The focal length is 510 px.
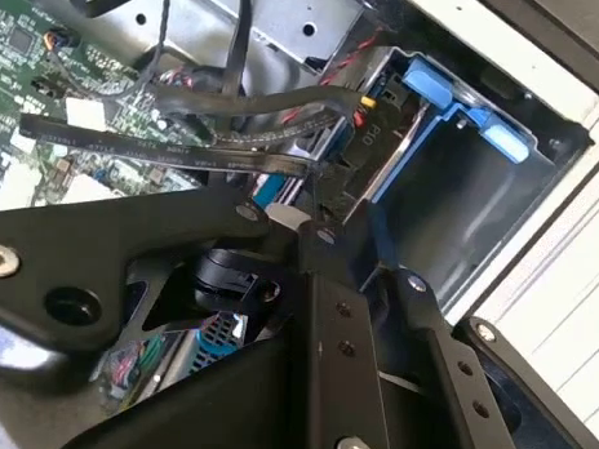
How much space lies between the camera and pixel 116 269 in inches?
3.11

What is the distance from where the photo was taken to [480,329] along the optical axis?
11.5 cm

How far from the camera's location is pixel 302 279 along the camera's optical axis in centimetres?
10.1

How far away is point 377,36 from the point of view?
0.209 meters

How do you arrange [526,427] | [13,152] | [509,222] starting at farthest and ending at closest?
[13,152] → [509,222] → [526,427]

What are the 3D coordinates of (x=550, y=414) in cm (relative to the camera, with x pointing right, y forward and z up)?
(4.9, 9.5, -3.7)

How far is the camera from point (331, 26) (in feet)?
0.691

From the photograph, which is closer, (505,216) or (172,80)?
(505,216)

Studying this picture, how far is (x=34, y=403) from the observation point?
66 mm

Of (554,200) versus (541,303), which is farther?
(541,303)

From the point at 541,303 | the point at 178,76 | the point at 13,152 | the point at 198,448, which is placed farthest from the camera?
the point at 541,303

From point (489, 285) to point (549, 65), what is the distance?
73 mm

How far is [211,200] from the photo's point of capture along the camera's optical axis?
11.0cm

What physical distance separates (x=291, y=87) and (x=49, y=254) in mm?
251

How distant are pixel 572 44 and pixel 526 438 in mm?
109

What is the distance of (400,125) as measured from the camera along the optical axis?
169mm

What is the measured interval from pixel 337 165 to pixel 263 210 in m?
0.058

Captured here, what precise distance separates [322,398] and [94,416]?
0.099ft

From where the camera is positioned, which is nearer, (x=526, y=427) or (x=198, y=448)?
(x=198, y=448)

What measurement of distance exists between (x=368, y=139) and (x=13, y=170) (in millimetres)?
254

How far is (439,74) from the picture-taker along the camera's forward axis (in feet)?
0.535

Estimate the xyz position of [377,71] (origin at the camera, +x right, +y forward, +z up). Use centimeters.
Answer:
(2.5, 16.3, 4.9)

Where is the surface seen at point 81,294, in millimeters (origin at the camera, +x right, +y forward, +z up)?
(-30, 73, -10)
